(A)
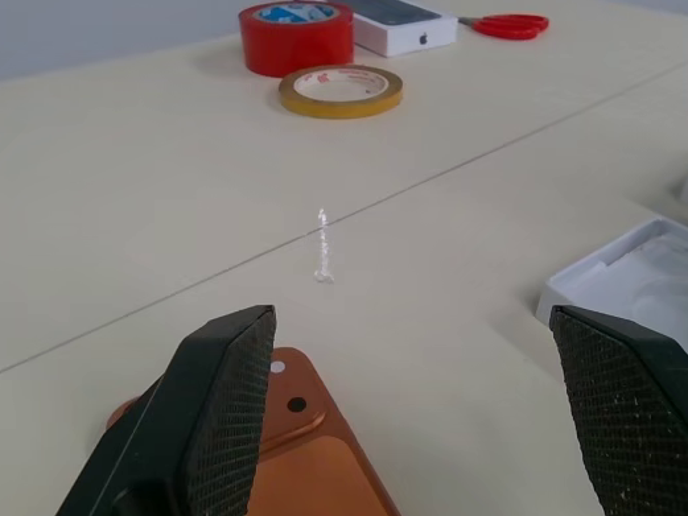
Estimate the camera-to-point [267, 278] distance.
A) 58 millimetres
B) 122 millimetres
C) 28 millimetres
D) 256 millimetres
D
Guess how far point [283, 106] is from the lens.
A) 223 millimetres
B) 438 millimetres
B
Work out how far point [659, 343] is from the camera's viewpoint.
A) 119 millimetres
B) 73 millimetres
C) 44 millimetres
B
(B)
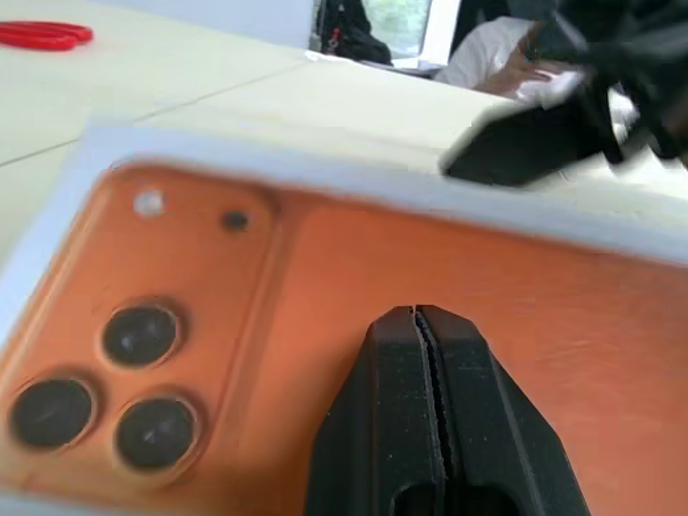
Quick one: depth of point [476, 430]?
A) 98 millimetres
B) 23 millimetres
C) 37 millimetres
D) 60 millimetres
D
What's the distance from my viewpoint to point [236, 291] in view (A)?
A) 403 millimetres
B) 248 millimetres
B
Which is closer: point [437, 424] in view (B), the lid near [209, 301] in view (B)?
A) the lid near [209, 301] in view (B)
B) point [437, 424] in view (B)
B
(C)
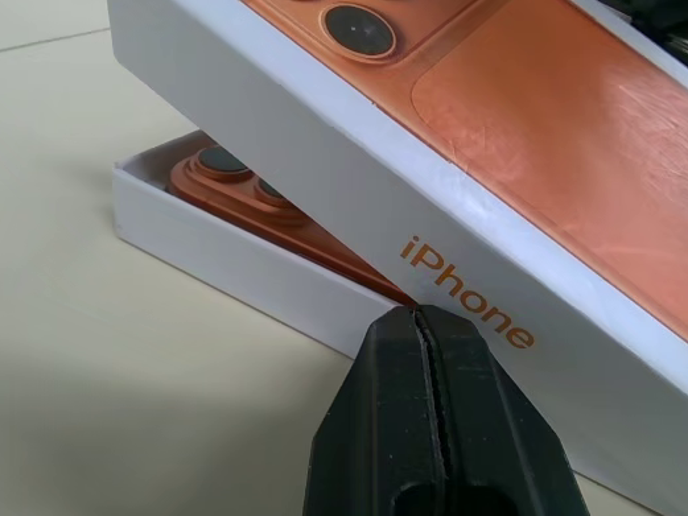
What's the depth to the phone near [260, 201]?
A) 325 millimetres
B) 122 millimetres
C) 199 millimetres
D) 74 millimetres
B
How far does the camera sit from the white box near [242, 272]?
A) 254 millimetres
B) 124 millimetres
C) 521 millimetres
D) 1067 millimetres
B
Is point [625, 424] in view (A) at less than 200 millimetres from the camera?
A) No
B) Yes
B
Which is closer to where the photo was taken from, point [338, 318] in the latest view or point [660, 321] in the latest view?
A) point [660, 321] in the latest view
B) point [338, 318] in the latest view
A
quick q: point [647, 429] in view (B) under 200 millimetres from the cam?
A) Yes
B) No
A
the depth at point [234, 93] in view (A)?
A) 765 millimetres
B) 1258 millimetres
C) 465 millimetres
C
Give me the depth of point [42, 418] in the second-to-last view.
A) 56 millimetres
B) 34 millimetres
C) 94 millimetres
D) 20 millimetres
C
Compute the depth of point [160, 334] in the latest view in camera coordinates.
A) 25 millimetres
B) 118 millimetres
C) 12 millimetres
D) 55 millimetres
B
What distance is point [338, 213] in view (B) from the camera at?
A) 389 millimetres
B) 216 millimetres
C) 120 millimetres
C
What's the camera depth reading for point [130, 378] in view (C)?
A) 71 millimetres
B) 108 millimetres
B
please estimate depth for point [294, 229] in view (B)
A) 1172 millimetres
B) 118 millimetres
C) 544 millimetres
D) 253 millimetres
B
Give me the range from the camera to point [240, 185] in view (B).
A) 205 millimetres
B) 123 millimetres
B
